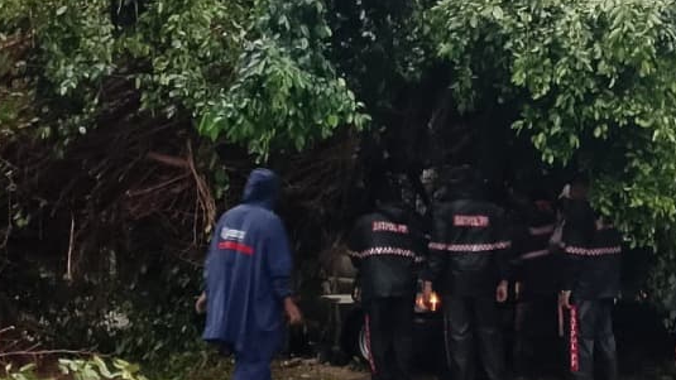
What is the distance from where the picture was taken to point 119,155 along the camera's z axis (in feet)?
36.8

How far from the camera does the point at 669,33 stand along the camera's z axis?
8.54 m

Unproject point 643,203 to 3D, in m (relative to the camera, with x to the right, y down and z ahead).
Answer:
(2.15, 0.10, 9.11)

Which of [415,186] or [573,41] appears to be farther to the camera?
[415,186]

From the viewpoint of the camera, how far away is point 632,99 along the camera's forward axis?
8.76 m

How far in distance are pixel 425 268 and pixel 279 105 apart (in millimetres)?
2302

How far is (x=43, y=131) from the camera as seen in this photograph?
1038 centimetres

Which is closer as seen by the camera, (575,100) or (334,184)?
(575,100)

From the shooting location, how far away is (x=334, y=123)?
29.3 feet

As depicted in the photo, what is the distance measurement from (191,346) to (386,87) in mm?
3071

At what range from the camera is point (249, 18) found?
9.59 m

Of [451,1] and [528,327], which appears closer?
[451,1]

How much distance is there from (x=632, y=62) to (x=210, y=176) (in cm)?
379

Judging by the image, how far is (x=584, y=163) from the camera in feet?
31.3

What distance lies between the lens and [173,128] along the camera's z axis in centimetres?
1098

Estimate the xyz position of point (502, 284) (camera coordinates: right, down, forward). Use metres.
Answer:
(1.29, 0.75, 10.29)

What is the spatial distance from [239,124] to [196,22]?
108 centimetres

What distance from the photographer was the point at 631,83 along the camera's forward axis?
28.9 ft

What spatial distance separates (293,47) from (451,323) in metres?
2.68

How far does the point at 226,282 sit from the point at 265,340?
1.44 feet

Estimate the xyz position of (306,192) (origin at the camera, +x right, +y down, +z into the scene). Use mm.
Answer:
(-270, 21, 11409)
